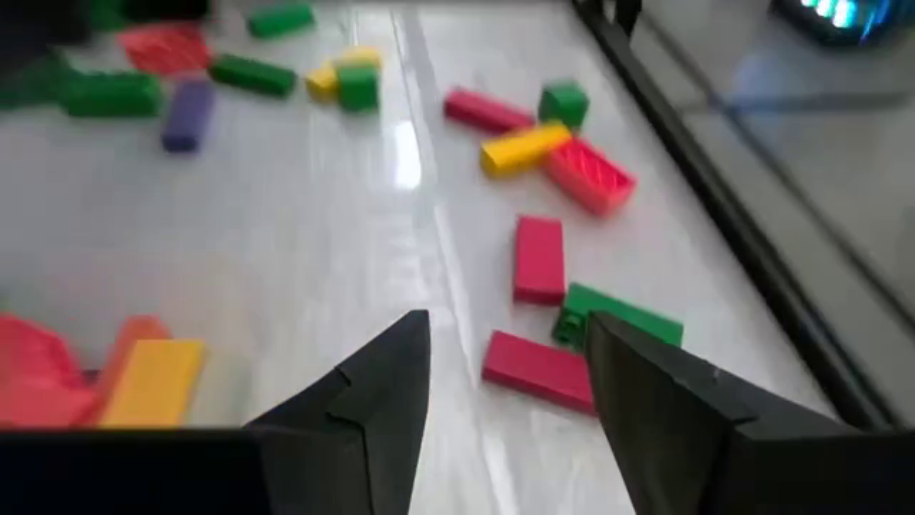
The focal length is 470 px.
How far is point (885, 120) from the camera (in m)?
1.98
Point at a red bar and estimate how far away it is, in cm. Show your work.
Pixel: (472, 108)
Edges: (447, 99), (523, 127)
Span in pixels = √((523 - 447)² + (127 - 99)²) = 81 px
True span ≈ 6.9 cm
Distance from the camera = focal length × true span / span in pixels = 470 × 6.9 / 81 = 40.0 cm
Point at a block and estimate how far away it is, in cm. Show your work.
Pixel: (538, 263)
Edges: (515, 261), (562, 261)
Span in pixels = 562 - 515 = 47 px
True span ≈ 3.0 cm
Distance from the camera = focal length × true span / span in pixels = 470 × 3.0 / 47 = 30.0 cm
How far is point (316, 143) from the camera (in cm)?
37.4
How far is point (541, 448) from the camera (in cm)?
24.0
